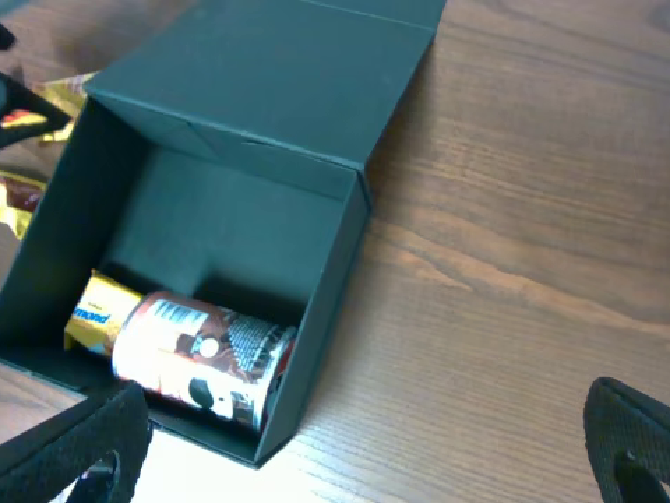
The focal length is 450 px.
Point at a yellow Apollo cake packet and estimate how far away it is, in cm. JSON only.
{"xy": [108, 301], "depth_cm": 32.5}
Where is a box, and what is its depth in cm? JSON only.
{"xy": [207, 201], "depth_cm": 36.3}
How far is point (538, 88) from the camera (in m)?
0.359
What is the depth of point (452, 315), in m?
0.329
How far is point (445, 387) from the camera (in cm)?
31.9
